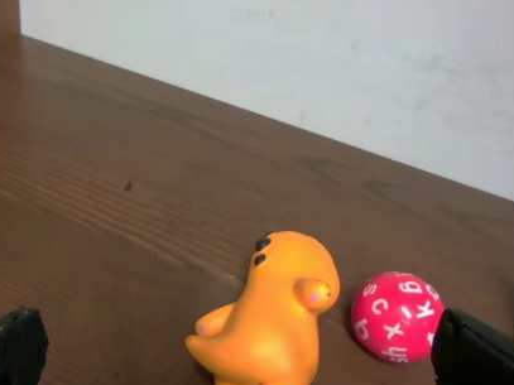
Prompt: If this camera image were flipped horizontally once, which side of the orange toy seen at 257,342 would the red lettered ball seen at 397,311 be on: right or left?
Response: Left.

Prompt: Which side of the orange toy seen at 257,342 needs a block so the red lettered ball seen at 397,311 can't slide sideways into it, right or left, from the camera's view?
Response: Right.

